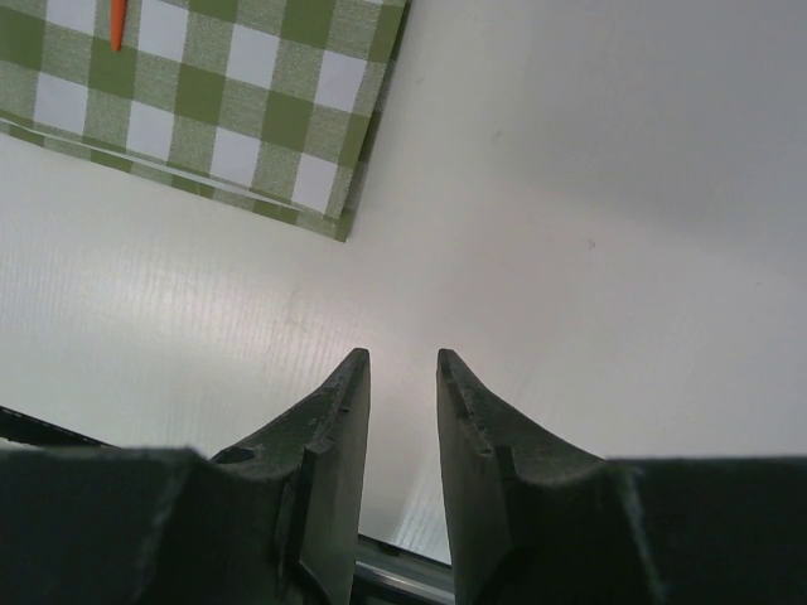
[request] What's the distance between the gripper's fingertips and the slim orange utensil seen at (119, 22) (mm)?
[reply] 235 millimetres.
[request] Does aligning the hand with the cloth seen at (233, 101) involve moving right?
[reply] No.
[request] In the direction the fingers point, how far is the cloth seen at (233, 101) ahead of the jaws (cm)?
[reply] 15.7 centimetres.
